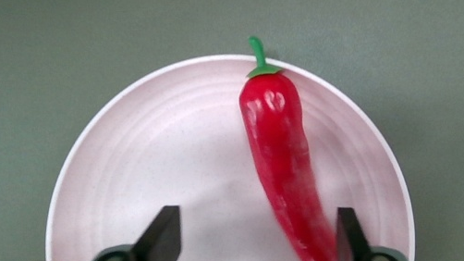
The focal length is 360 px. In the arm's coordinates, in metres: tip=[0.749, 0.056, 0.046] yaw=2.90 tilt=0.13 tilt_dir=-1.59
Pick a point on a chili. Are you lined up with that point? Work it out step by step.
Chili: at (283, 161)
Where the gripper would land: (264, 200)
Gap right in the picture ~ 0.011 m
Gap up in the picture ~ 0.023 m
Picture right, in the arm's axes = (cos(yaw), sin(yaw)) = (cos(2.90), sin(2.90)) = (-0.971, 0.239)
Picture up, in the arm's axes = (-sin(yaw), cos(yaw)) = (-0.239, -0.971)
Move = gap right * picture right + gap up * picture up = 0.011 * (-0.971, 0.239) + 0.023 * (-0.239, -0.971) = (-0.016, -0.020) m
Target = tip + move = (0.749, 0.056) + (-0.016, -0.020) = (0.733, 0.036) m
Distance to move = sqrt((-0.016)**2 + (-0.020)**2) = 0.026 m
Lined up (within 0.02 m)? 0.026 >= 0.02, so no
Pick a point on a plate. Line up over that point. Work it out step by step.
Plate: at (159, 137)
Where the gripper would land: (264, 200)
Gap right in the picture ~ -0.063 m
Gap up in the picture ~ 0.035 m
Picture right, in the arm's axes = (cos(yaw), sin(yaw)) = (cos(2.90), sin(2.90)) = (-0.971, 0.239)
Picture up, in the arm's axes = (-sin(yaw), cos(yaw)) = (-0.239, -0.971)
Move = gap right * picture right + gap up * picture up = -0.063 * (-0.971, 0.239) + 0.035 * (-0.239, -0.971) = (0.053, -0.049) m
Target = tip + move = (0.749, 0.056) + (0.053, -0.049) = (0.802, 0.007) m
Distance to move = sqrt(0.053**2 + (-0.049)**2) = 0.072 m
Lined up before the move (within 0.02 m)? 0.072 >= 0.02, so no
